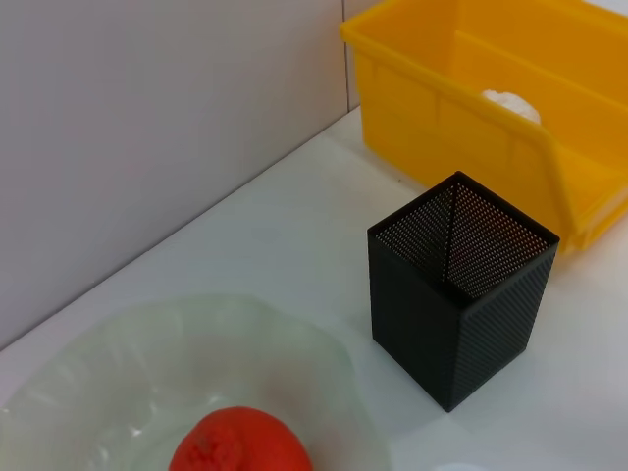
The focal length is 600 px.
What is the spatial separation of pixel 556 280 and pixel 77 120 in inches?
13.28

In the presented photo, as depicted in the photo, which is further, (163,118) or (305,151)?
(305,151)

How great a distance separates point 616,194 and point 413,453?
0.210 metres

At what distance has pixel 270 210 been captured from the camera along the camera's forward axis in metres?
0.494

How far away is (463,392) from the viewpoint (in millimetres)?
360

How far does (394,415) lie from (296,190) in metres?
0.212

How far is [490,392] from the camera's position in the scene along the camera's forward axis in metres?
0.373

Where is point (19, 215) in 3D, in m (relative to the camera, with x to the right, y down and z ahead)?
(-0.181, -0.014, 0.380)

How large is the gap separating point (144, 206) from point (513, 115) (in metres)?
0.266

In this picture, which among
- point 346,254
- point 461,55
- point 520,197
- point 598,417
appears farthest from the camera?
point 461,55

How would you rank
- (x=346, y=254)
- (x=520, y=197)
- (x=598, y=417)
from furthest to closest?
(x=346, y=254) > (x=520, y=197) > (x=598, y=417)

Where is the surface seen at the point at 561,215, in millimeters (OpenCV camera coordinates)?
(159, -14, 375)

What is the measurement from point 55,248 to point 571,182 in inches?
15.37

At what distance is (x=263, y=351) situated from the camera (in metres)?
0.367

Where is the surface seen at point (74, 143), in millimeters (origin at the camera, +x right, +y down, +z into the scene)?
(-147, -60, 382)

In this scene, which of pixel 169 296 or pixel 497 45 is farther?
pixel 497 45

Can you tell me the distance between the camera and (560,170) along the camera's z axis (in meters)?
0.359

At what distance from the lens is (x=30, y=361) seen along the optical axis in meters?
0.416

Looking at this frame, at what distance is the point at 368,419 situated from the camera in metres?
0.324

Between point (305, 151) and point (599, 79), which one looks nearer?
point (599, 79)

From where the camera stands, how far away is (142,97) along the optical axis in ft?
1.311

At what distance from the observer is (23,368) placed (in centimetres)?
41.3

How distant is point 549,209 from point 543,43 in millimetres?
159
